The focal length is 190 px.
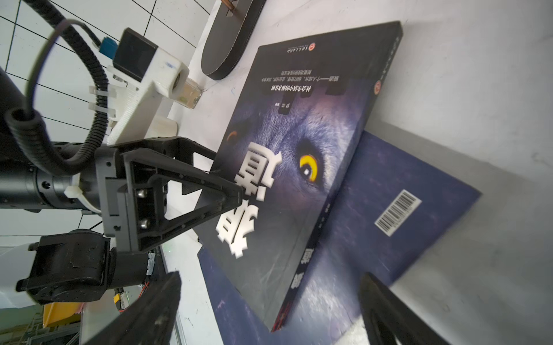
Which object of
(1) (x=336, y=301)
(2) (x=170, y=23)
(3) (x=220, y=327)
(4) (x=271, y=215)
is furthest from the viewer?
(2) (x=170, y=23)

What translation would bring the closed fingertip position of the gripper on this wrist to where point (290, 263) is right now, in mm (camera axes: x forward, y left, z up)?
(43, -15, -10)

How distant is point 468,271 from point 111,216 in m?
0.212

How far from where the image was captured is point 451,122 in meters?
0.119

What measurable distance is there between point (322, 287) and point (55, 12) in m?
0.241

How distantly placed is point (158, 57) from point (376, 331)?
20.9cm

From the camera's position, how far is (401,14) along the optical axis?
15.3 centimetres

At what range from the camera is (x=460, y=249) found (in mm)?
106

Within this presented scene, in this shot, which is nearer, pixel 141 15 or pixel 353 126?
pixel 353 126

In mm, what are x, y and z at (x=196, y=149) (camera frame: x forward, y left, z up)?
(231, 86, 25)

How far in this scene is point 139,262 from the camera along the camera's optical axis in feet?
1.074

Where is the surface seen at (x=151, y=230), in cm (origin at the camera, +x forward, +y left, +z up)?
(13.2, 7.9, -3.7)

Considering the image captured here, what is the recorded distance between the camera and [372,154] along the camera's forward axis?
0.127m

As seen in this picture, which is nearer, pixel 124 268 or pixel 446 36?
pixel 446 36

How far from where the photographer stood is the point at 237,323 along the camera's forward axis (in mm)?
176

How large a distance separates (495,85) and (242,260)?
19.9 centimetres

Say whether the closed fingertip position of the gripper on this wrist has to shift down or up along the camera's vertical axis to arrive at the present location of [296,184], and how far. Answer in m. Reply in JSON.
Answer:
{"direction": "up", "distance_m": 0.042}

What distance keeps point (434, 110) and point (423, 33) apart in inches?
2.27

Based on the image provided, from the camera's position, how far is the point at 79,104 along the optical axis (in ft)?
1.427

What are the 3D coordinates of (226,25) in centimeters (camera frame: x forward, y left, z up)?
(32.6, 7.1, 23.1)

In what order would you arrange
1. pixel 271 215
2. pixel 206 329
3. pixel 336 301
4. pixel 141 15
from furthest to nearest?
1. pixel 141 15
2. pixel 206 329
3. pixel 271 215
4. pixel 336 301

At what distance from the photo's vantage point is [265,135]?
0.178 meters

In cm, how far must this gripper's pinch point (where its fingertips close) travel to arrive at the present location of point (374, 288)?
4.7

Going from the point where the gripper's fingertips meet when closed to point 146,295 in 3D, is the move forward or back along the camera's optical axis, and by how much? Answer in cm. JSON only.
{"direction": "back", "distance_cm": 2.2}

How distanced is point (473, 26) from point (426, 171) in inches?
3.78

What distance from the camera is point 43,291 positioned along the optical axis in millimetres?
243

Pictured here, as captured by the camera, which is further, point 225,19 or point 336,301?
point 225,19
